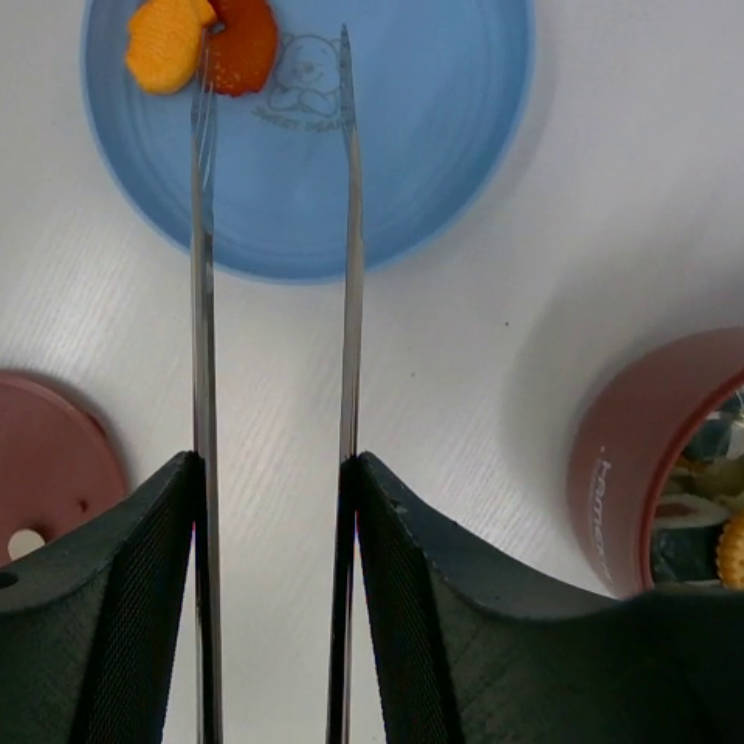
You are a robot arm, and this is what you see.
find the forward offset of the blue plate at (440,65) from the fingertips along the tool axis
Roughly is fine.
The blue plate at (440,65) is 21 cm ahead.

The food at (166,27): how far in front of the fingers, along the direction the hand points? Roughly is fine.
Still 22 cm.

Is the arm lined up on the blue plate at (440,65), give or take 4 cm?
No

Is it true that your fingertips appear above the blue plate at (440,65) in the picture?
No.

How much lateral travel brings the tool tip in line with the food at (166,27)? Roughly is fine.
Something like 5 cm left.

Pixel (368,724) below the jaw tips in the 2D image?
Yes.

